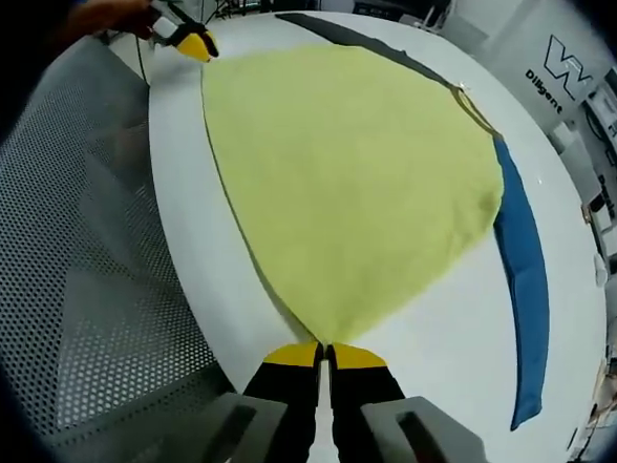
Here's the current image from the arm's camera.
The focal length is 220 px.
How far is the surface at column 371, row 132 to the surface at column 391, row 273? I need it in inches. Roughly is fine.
5 in

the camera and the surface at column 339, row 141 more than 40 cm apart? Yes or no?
No

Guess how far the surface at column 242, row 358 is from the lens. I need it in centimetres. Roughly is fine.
12 cm

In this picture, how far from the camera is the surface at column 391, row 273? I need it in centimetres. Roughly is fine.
15 cm

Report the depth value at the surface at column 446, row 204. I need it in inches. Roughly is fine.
7 in

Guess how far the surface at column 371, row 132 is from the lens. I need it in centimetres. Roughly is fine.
20 cm

